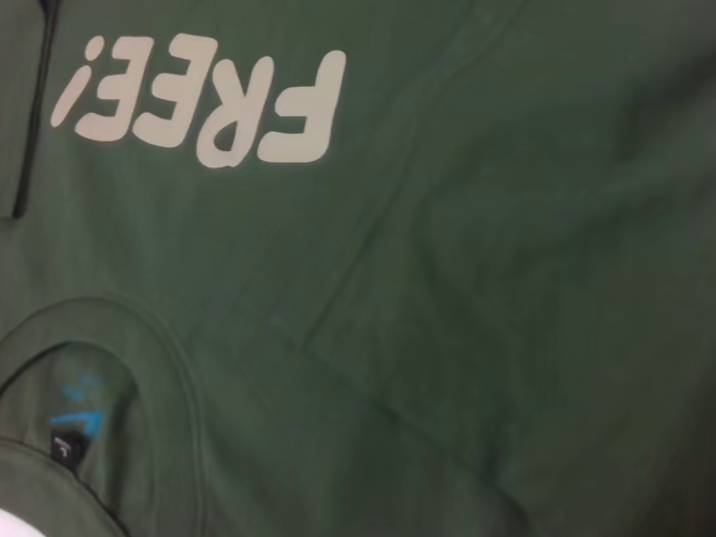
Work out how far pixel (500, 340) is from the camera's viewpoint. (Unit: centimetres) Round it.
23
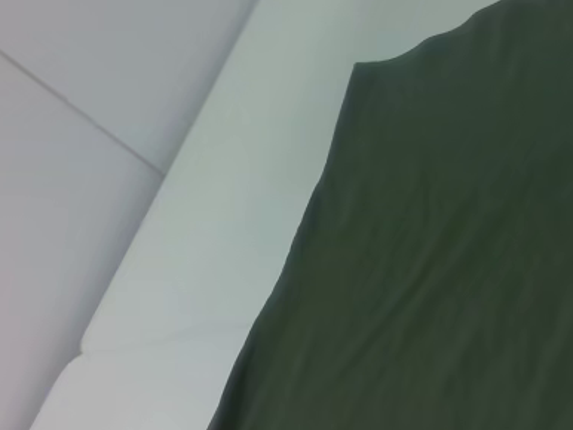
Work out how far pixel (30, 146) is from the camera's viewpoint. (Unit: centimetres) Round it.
94
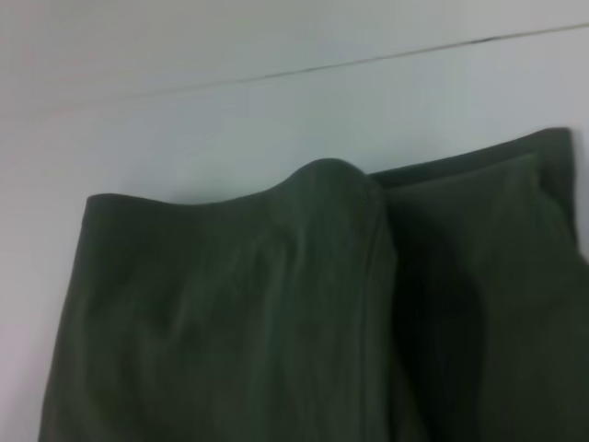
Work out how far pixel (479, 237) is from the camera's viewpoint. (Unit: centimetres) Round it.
26
